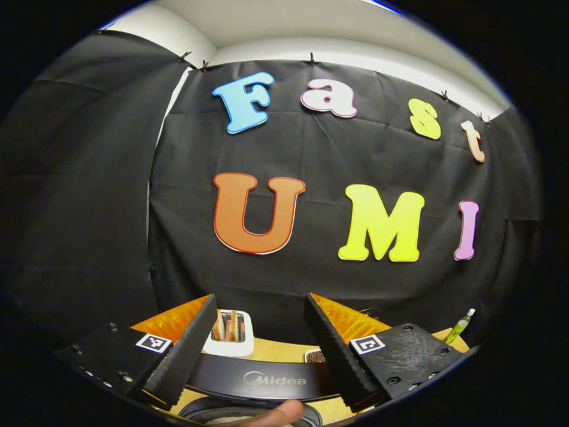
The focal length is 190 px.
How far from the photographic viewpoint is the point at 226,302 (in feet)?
1.860

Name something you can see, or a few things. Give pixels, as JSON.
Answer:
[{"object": "rice cooker", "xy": [261, 409]}]

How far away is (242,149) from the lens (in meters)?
0.597

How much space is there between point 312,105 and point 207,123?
40.1 cm

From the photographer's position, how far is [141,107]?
44.2 centimetres

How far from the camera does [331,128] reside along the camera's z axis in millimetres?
586

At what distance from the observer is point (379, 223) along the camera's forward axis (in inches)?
22.23

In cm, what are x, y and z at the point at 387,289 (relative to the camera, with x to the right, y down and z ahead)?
(36.9, 30.0, 54.8)

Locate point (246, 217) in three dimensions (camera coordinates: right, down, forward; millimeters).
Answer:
(-118, 16, 586)

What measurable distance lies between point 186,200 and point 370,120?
29.33 inches

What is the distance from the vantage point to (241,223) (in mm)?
584

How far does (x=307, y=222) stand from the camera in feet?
1.894

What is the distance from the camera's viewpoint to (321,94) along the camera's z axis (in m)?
0.585

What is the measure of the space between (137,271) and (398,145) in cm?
110.8

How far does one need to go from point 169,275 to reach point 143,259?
0.420 ft
